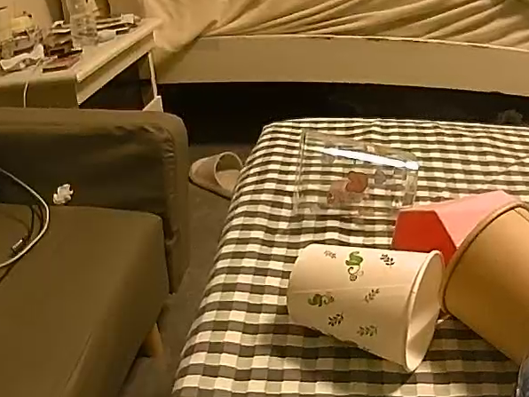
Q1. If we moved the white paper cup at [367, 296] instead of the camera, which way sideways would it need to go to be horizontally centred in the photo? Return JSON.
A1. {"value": "left"}

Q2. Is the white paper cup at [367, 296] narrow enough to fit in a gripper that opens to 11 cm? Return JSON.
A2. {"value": true}

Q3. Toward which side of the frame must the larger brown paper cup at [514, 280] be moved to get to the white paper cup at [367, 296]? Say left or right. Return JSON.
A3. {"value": "left"}

